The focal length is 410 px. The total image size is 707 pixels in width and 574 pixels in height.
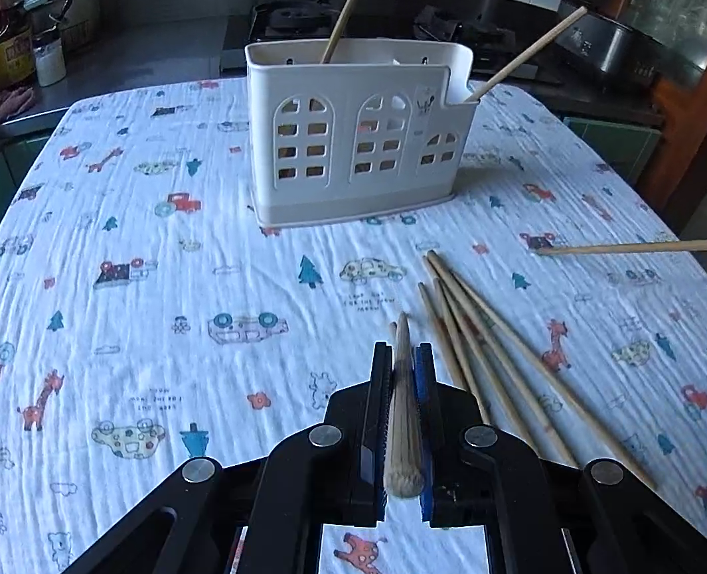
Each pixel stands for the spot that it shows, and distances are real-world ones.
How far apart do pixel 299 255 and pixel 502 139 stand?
0.346 m

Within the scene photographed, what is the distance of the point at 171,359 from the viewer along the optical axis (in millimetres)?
257

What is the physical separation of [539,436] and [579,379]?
62 mm

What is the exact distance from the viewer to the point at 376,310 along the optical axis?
0.301m

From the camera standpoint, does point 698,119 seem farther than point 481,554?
Yes

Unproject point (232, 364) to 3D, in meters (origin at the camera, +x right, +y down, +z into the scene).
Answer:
(-0.081, 0.052, 0.261)

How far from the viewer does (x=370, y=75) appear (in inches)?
10.24

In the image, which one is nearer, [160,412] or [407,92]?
[160,412]

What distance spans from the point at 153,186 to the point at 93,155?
12.7 cm

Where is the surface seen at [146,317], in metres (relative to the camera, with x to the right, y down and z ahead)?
(-0.154, 0.025, 0.276)

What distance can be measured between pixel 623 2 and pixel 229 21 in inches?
47.17

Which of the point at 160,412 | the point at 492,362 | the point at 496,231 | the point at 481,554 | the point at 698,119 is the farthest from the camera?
the point at 698,119

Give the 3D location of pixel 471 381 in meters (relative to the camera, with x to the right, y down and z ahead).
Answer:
(0.077, 0.064, 0.259)

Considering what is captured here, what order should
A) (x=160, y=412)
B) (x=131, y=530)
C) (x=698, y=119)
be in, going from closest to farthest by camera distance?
1. (x=131, y=530)
2. (x=160, y=412)
3. (x=698, y=119)

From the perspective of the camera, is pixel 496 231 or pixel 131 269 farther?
pixel 496 231

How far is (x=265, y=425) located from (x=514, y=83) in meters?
0.801

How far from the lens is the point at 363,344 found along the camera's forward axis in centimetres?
28.1

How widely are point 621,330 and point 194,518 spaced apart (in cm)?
35.8

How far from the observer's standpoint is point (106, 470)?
0.201 metres

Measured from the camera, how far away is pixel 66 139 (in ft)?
1.391

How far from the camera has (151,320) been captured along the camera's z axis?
275 millimetres

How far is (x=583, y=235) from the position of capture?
1.265 ft

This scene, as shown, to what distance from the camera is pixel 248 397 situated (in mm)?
247
